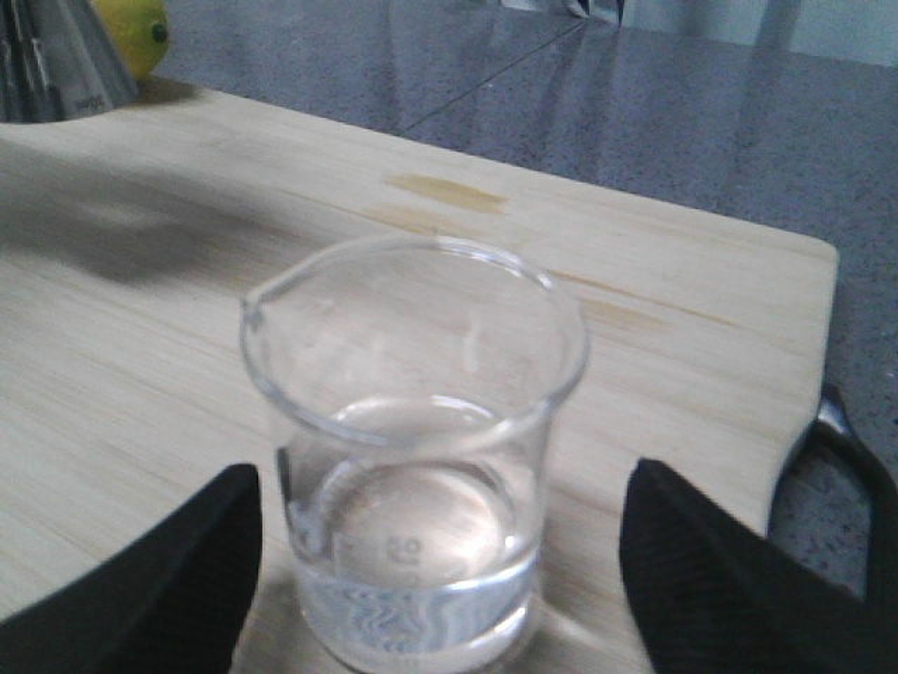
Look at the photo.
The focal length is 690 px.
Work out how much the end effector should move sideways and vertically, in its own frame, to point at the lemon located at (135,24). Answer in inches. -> 5.5 in to the left, 3.4 in up.
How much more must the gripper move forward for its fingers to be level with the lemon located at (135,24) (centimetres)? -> Approximately 24.3 cm.
